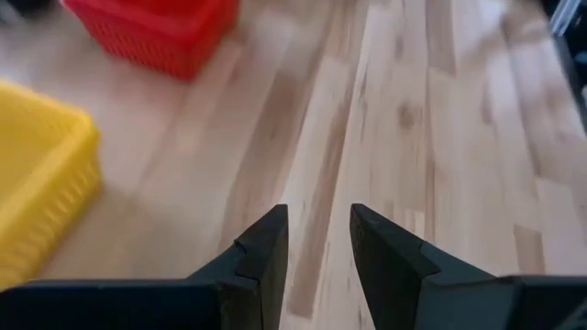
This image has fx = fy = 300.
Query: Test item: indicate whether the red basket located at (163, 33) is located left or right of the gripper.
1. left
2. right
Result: 1
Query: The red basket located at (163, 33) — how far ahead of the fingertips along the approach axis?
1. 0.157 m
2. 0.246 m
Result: 1
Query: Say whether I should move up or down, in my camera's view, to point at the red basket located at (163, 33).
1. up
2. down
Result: 1
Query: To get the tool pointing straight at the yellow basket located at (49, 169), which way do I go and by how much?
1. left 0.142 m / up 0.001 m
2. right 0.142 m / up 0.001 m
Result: 1
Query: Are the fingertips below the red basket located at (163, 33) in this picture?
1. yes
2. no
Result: 1
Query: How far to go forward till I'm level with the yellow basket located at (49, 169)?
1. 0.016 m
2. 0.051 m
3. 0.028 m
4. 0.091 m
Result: 2
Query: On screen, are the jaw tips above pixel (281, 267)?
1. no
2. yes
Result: 2
